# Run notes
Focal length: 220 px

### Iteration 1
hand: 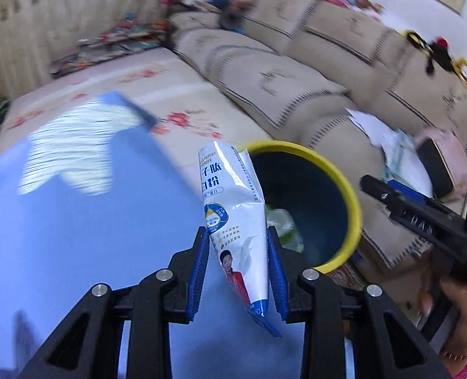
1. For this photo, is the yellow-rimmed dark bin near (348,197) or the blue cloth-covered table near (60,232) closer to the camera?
the blue cloth-covered table
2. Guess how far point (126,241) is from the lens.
185 mm
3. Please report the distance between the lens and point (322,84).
991 mm
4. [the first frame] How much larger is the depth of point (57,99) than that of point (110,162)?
933 mm
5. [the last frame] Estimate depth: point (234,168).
139 mm

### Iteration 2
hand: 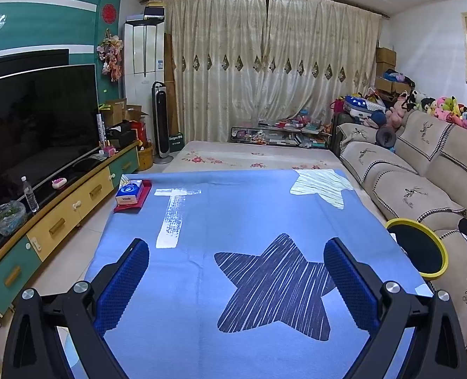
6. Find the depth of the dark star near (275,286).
292 mm
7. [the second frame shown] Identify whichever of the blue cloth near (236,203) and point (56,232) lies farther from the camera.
point (56,232)
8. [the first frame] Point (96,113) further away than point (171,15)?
no
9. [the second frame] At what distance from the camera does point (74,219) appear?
1235 mm
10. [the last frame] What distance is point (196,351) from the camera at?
201 mm
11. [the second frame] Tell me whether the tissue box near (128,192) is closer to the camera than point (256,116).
yes
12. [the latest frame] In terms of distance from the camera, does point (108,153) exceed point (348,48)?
no
